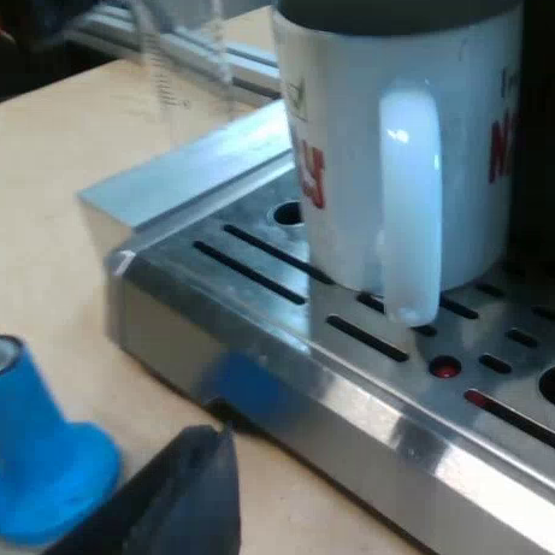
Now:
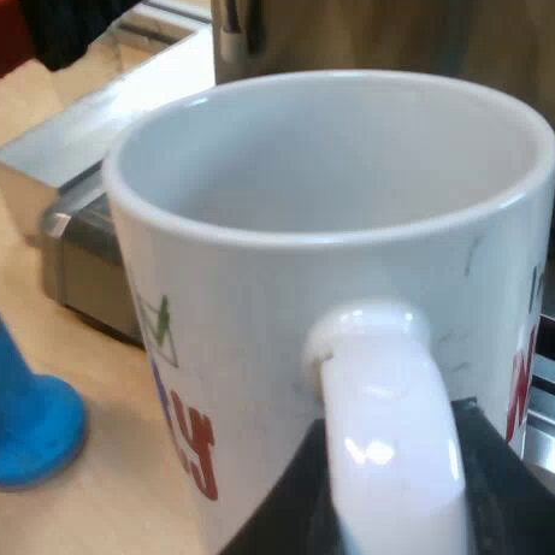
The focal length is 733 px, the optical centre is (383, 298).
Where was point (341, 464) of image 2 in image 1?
moved
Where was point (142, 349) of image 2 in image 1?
[198, 404]
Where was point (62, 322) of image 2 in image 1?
[125, 368]
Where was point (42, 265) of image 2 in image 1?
[105, 304]
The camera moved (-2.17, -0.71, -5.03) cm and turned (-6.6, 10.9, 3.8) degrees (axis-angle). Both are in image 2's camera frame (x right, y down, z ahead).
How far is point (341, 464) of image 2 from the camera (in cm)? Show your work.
Same point in image 1: it moved, so can't triangulate
Depth by eye: about 8.7 cm
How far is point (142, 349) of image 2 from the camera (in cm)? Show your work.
Same point in image 1: (198, 404)
Lens distortion: small
With the camera's turn undone = (198, 404) rotated by (6.6, -10.9, -3.8) degrees = (49, 340)
Disparity in x = 49 - 142 = -93 px
Pixels from centre = 49 - 383 = -334 px
Depth = (focal length * move right - pixels from centre * move ahead) / disparity = (733 * (-2.17) - (-334) * (-5.03)) / (-93) = (-1590.61 - 1680.02) / (-93) = -3270.63 / (-93) = 35.2 cm
